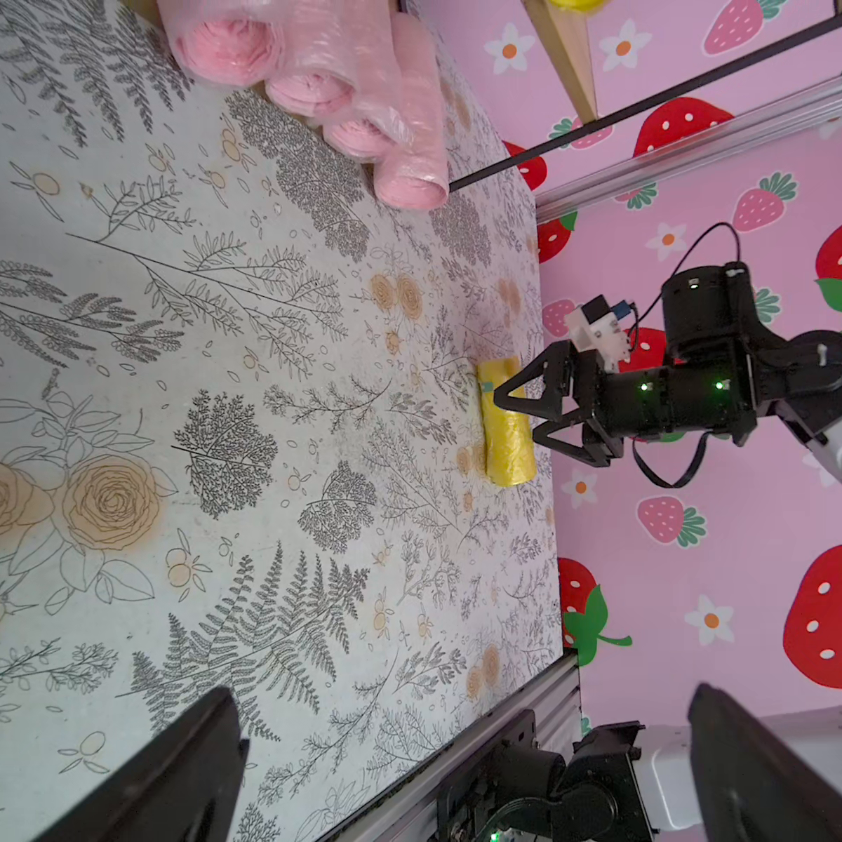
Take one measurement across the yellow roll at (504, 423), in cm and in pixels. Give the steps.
Actual size ≈ 13.3 cm
Opposite edges: (495, 360), (513, 485)
Size in pixels = √((513 − 495)² + (485 − 360)²) = 126 px
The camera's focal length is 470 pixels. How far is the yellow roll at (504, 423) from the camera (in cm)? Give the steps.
Distance = focal length × actual size ÷ size in pixels = 470 × 13.3 ÷ 126 = 49.6 cm
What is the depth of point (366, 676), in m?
0.326
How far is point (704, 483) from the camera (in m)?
0.679
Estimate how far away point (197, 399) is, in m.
0.242
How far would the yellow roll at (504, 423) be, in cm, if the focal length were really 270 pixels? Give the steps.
Distance = focal length × actual size ÷ size in pixels = 270 × 13.3 ÷ 126 = 28.5 cm
